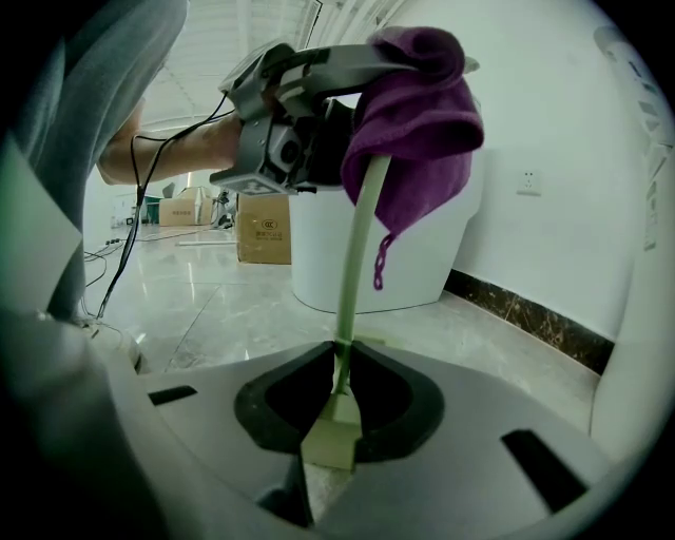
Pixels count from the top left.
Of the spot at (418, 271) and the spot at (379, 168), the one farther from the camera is the spot at (418, 271).
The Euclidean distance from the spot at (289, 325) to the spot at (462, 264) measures 643 mm.
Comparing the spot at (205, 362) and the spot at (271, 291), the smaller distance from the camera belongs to the spot at (205, 362).
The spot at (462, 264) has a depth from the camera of 537 mm.
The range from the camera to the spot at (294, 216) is 321 mm.
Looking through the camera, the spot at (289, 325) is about 296 mm away.
